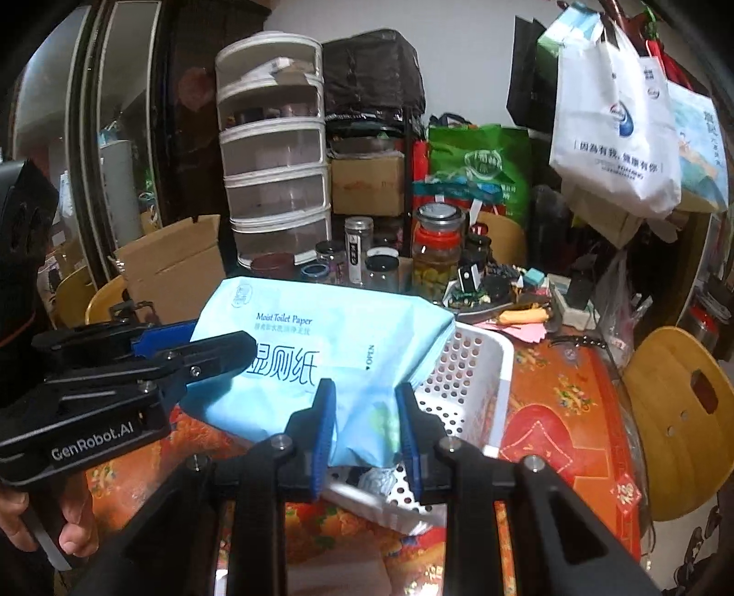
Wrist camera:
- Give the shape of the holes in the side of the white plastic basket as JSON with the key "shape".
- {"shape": "round"}
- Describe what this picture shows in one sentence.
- Black gripper jaws hold a light blue pack of moist toilet paper over a white basket on a cluttered table with a red patterned covering, with jars, drawers and hanging bags behind it.
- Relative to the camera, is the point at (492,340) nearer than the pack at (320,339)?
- no
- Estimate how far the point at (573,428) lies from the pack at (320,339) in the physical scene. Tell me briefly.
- Approximately 37.2 centimeters.
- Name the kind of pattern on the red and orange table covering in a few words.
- Floral, with Chinese-style motifs
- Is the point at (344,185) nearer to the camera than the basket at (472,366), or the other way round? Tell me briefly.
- The basket at (472,366), it seems.
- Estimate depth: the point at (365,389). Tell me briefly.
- Roughly 12.7 centimeters from the viewpoint.
